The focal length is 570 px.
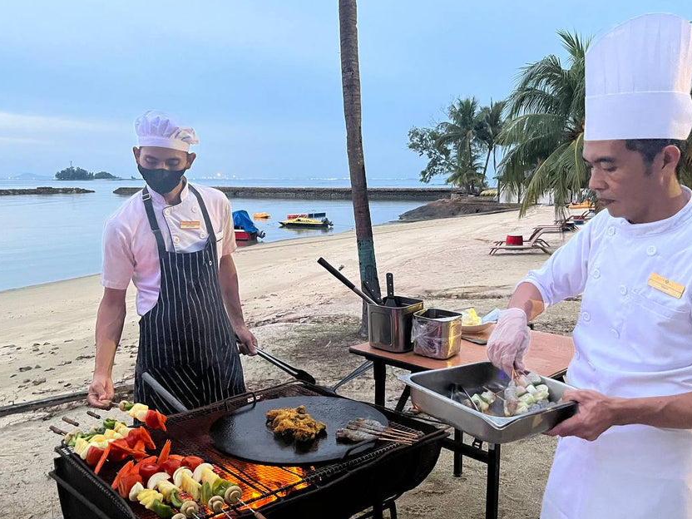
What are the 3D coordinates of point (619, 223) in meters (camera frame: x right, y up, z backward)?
(0.91, 0.12, -1.95)

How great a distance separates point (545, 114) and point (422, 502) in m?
18.6

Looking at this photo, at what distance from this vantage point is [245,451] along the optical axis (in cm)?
209

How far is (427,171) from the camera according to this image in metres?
57.4

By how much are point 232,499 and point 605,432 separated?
1.19m

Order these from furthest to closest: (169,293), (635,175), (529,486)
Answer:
1. (529,486)
2. (169,293)
3. (635,175)

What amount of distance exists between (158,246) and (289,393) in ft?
3.20

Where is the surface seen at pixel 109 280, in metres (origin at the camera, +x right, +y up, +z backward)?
(-1.12, -0.10, -2.64)

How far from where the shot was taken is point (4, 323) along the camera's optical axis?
11.6m

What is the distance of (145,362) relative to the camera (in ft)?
9.25

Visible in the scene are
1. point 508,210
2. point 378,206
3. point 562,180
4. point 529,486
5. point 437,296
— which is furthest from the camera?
point 378,206

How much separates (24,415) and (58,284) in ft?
44.3

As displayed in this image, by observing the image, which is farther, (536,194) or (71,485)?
(536,194)

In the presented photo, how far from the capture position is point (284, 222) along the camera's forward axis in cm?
4074

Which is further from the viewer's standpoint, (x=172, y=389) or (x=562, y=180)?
(x=562, y=180)

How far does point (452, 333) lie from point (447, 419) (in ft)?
4.14

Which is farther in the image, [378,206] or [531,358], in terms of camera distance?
[378,206]

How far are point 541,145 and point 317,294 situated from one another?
12.1 meters

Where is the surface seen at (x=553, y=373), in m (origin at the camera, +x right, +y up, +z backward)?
(1.03, -0.57, -2.90)

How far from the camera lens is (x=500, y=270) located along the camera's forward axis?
12.9 m

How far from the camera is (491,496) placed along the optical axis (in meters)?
2.88

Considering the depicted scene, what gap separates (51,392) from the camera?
250 inches

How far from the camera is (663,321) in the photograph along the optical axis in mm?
1675
